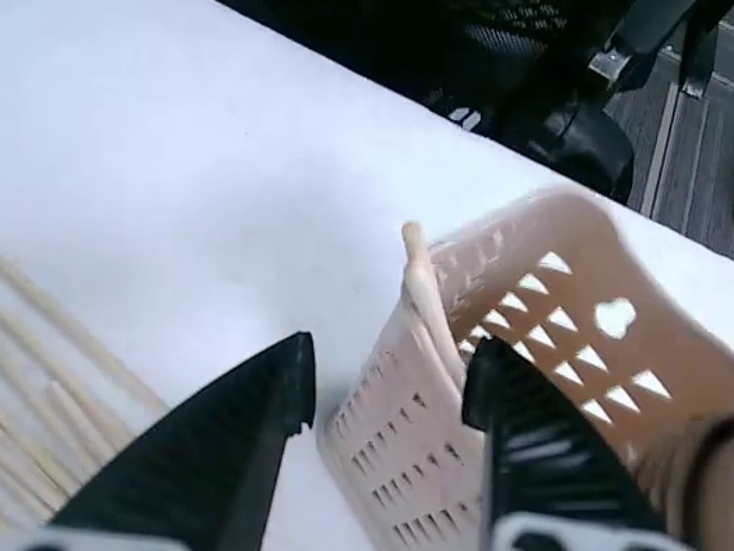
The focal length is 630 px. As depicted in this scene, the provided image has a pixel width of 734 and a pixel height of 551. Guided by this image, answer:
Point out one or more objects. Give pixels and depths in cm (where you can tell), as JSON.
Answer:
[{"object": "tan slotted basket", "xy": [559, 308], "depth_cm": 24.3}, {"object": "dark chair", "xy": [462, 0]}]

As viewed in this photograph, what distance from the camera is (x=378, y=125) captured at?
38.3 centimetres

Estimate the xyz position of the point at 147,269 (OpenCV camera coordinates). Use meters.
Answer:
(-0.110, -0.003, 0.316)

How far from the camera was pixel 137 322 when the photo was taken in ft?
0.99

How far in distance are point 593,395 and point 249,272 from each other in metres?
0.17

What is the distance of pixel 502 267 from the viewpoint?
0.23m

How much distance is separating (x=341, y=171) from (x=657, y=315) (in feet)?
0.66

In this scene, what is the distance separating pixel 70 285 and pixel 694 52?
139.7 cm

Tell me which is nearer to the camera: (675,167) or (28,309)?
(28,309)

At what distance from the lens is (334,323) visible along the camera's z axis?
322 millimetres

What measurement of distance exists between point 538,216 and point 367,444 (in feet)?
0.34

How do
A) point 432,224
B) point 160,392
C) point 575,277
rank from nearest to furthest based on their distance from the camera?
point 575,277
point 160,392
point 432,224

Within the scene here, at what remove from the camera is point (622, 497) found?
3.61 inches

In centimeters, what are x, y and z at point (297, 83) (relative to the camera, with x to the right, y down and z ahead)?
(-4.3, -11.8, 38.6)

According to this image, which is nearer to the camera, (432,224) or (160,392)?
(160,392)

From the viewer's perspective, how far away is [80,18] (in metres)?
0.38

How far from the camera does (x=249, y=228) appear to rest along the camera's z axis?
0.34 meters

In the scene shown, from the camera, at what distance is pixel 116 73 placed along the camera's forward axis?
1.201 feet
